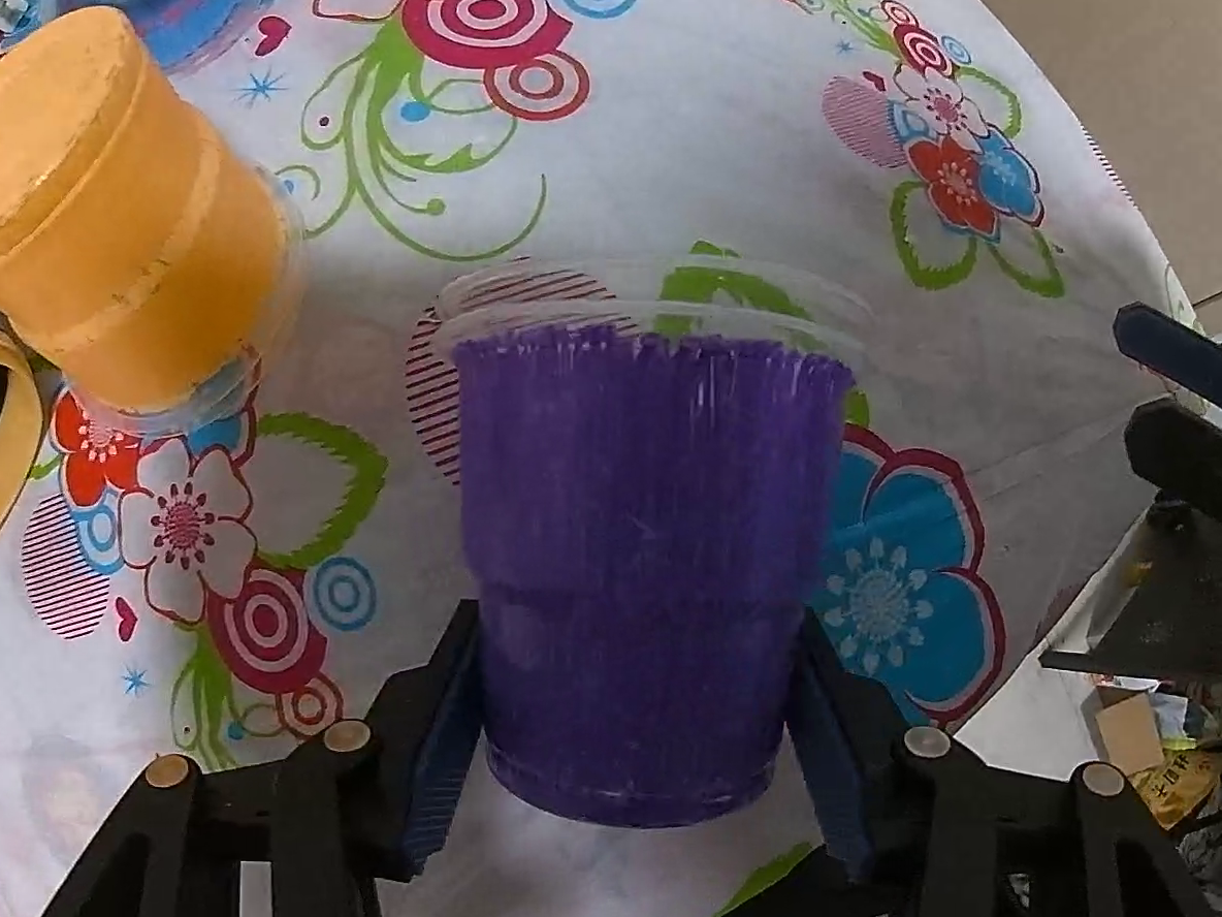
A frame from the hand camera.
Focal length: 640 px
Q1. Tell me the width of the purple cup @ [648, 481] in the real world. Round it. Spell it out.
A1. Five centimetres.

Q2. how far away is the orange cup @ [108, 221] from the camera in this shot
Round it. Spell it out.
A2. Seven centimetres.

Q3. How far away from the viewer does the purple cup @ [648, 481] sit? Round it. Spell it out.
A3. Eight centimetres.

